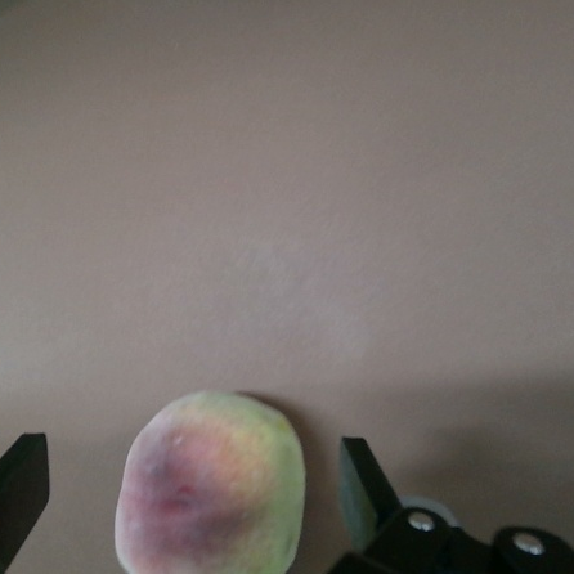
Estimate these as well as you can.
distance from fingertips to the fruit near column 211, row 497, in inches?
0.7 in.
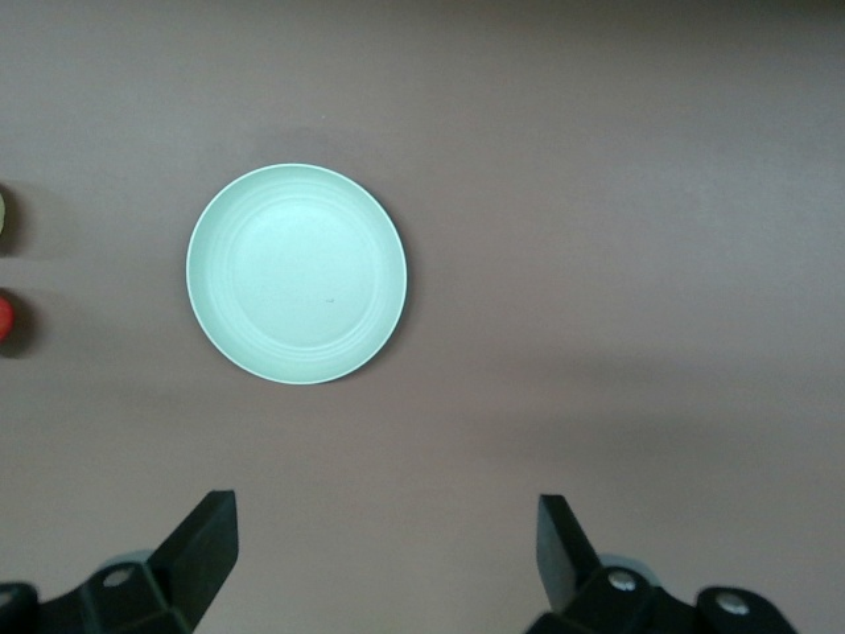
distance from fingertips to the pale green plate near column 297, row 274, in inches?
16.3 in.
